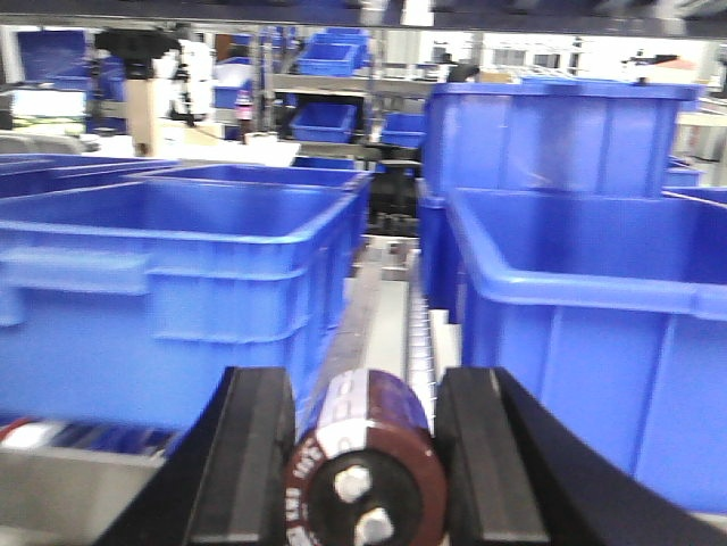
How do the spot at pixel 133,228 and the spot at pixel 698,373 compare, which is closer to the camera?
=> The spot at pixel 698,373.
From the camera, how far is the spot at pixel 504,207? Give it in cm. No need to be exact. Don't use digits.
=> Seventy-six centimetres.
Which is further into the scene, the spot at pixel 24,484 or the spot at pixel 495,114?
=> The spot at pixel 495,114.
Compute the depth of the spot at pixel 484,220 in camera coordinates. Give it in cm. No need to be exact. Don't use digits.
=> Seventy-six centimetres.
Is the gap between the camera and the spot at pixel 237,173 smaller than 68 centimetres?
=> No.
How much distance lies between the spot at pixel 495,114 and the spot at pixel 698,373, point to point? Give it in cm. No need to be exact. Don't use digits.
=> Fifty centimetres.
